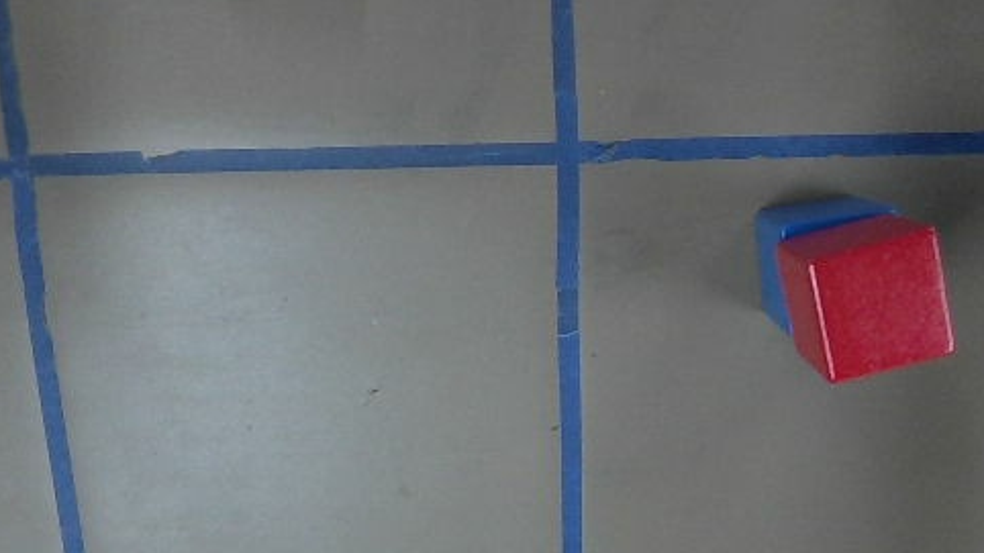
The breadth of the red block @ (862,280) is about 0.06 m.
